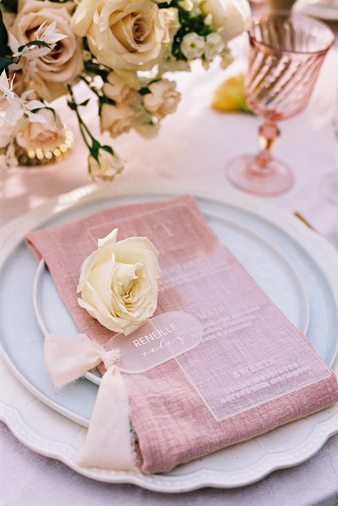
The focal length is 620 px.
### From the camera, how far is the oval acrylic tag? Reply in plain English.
The camera is 43.2 centimetres from the oval acrylic tag.

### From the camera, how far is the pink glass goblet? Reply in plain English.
The camera is 59.0 centimetres from the pink glass goblet.

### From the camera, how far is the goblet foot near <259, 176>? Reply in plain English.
The camera is 63.4 centimetres from the goblet foot near <259, 176>.

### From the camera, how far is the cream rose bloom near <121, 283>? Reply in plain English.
The camera is 42.0 centimetres from the cream rose bloom near <121, 283>.

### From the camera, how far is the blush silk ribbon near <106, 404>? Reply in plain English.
The camera is 39.1 centimetres from the blush silk ribbon near <106, 404>.

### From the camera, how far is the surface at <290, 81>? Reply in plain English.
The camera is 57.7 centimetres from the surface at <290, 81>.

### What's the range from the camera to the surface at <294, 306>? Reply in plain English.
Estimated at 47.5 centimetres.

